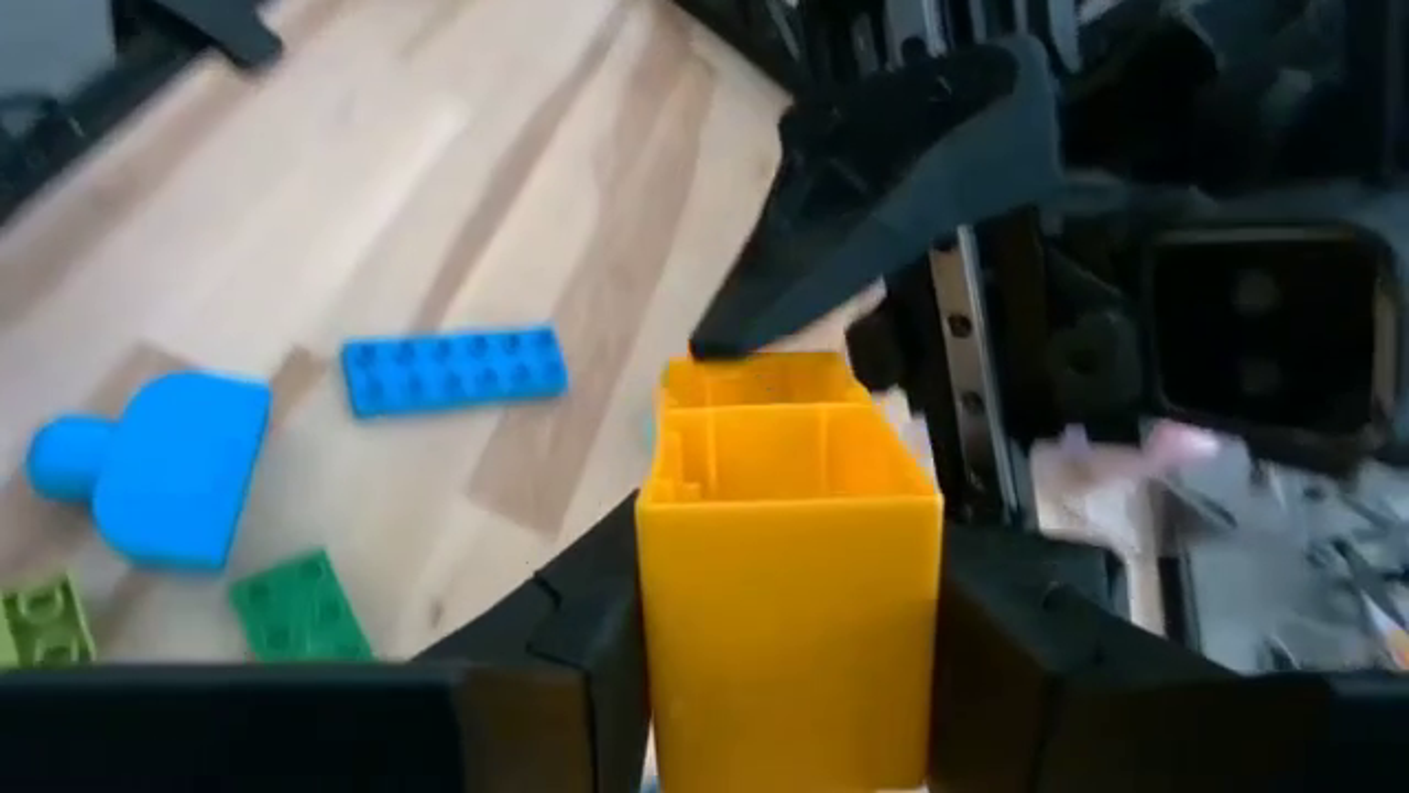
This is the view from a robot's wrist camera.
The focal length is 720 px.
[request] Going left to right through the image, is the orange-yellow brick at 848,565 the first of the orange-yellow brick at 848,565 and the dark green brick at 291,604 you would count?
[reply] no
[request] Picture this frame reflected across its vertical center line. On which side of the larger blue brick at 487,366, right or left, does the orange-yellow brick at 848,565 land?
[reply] left
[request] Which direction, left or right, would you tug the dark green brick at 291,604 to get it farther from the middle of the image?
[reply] left
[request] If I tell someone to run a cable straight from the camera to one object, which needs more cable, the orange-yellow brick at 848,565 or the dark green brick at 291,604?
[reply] the dark green brick
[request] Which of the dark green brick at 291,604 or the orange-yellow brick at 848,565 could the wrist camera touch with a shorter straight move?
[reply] the orange-yellow brick
